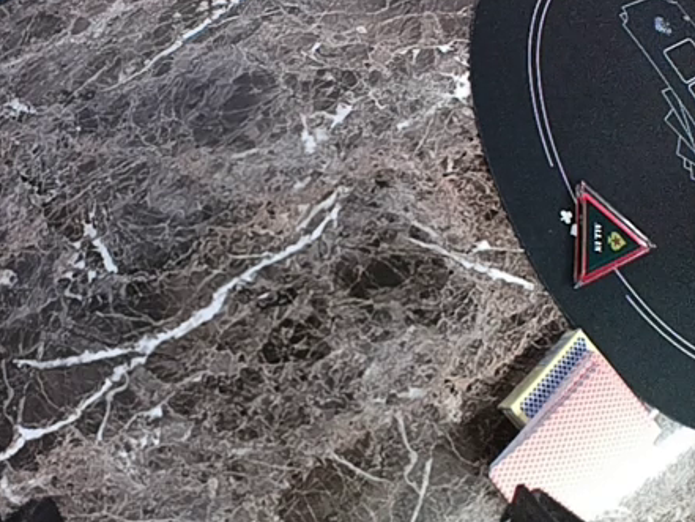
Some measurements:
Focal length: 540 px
Operator: Pixel (423, 322) is how far from the camera (inches)?
Robot: about 12.5 inches
Operator: Range to pixel (446, 117) (inches)?
Robot: about 13.8 inches
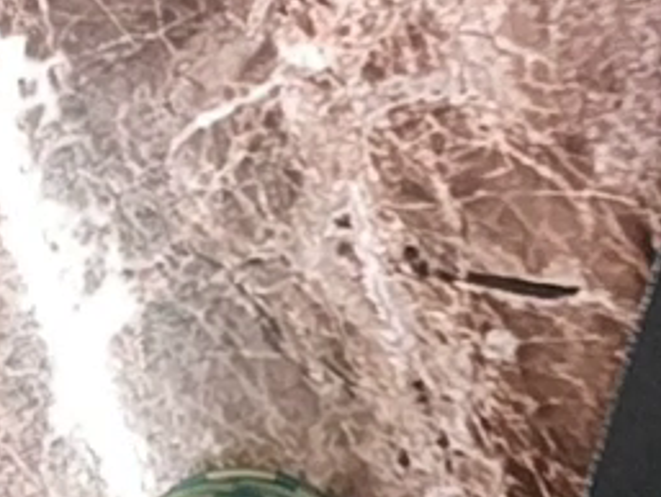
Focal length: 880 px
Operator: Pixel (461, 245) is how far from the camera (inches)?
Robot: about 5.0 inches
Operator: Range to pixel (502, 16) (inches)?
Robot: about 5.1 inches
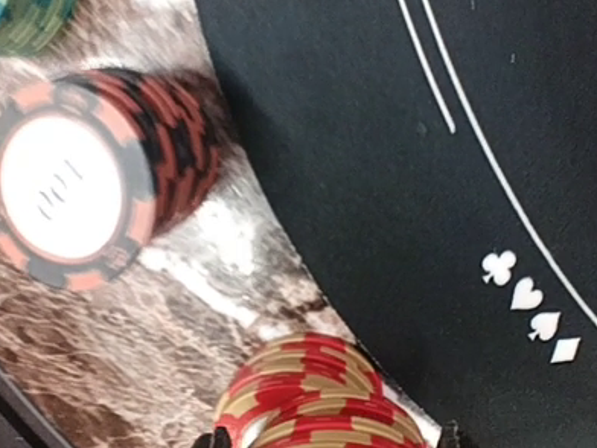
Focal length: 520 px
Operator: Pixel (206, 31) is how far from the camera (inches)?
Robot: about 4.5 inches
Operator: Range to pixel (3, 310) (inches)?
Robot: about 5.6 inches
